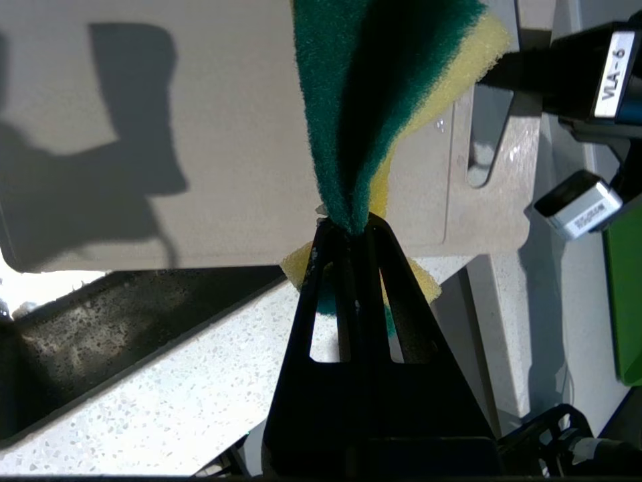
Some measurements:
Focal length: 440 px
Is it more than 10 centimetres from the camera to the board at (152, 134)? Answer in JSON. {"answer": true}
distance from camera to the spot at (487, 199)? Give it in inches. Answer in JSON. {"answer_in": 11.9}
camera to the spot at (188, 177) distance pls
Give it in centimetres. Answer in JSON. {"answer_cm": 27.1}
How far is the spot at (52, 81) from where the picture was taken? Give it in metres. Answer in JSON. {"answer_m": 0.241}
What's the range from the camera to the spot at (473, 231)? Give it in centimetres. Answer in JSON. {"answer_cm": 30.9}
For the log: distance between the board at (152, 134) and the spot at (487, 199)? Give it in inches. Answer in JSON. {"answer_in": 8.8}
